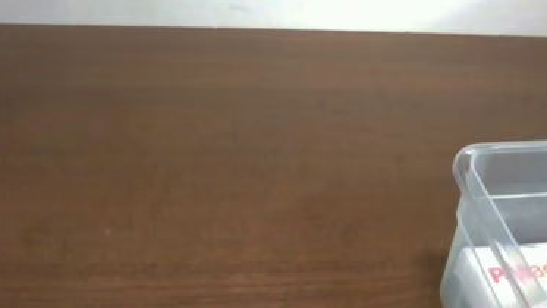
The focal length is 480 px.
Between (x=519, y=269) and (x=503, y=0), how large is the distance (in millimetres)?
511

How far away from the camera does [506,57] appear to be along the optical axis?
0.547 metres

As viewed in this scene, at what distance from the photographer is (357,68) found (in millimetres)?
519

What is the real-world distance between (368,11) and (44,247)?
45.7 centimetres

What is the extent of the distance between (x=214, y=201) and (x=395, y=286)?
5.61 inches

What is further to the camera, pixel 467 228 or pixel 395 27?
pixel 395 27

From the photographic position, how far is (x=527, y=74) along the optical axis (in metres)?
0.513

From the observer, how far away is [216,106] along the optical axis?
457mm

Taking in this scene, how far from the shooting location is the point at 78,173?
1.236 ft

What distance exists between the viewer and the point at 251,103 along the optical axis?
0.462 metres

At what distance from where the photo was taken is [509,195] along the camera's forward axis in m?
0.248

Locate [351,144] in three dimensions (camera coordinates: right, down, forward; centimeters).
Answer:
(6.8, -0.8, 40.8)

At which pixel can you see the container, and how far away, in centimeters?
[486, 166], 23.3 centimeters

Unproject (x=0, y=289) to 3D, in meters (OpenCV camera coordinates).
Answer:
(-0.161, 0.081, 0.289)

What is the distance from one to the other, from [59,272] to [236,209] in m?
0.120

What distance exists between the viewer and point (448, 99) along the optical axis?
0.468 metres

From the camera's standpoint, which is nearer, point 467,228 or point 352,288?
point 467,228

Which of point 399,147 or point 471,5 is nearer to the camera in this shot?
point 399,147
